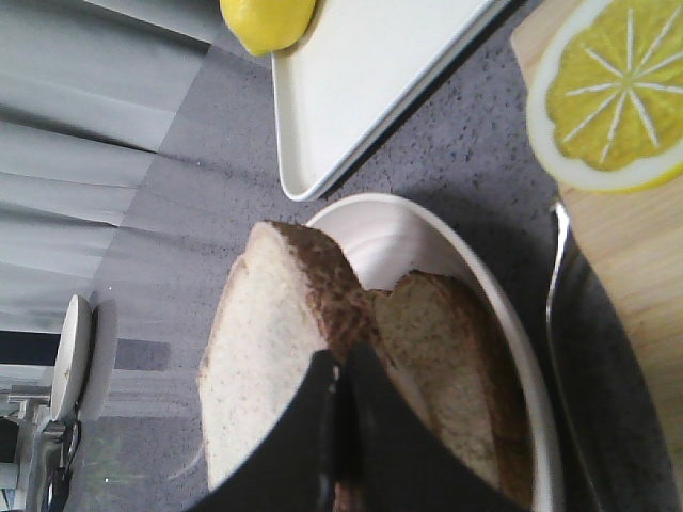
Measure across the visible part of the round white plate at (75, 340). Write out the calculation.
Real size ≈ 20.6 cm
Edges: (59, 420), (84, 298)
Size in pixels = √((84 − 59)² + (420 − 298)²) = 125 px
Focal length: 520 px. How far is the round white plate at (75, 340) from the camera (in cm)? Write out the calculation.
Distance from the camera = focal length × real size ÷ size in pixels = 520 × 20.6 ÷ 125 = 85.7 cm
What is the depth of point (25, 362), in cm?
108.4
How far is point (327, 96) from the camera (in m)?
0.31
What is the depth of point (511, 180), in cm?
18.4
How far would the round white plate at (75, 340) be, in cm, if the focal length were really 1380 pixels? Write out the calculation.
Distance from the camera = focal length × real size ÷ size in pixels = 1380 × 20.6 ÷ 125 = 227.4 cm
